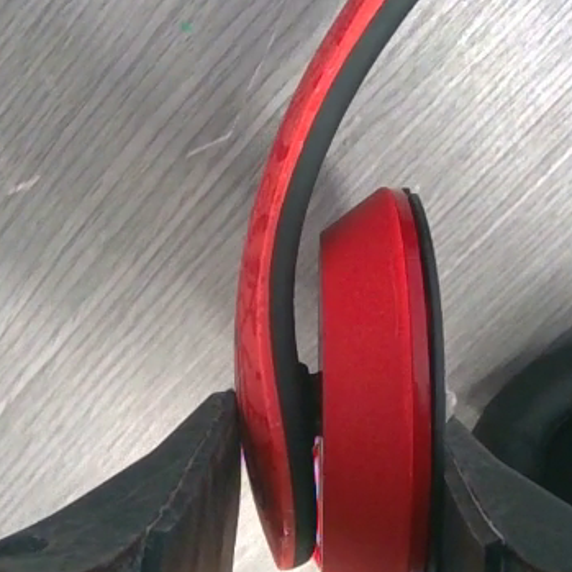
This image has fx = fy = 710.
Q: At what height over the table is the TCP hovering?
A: 5.7 centimeters
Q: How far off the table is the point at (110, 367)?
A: 0.0 centimeters
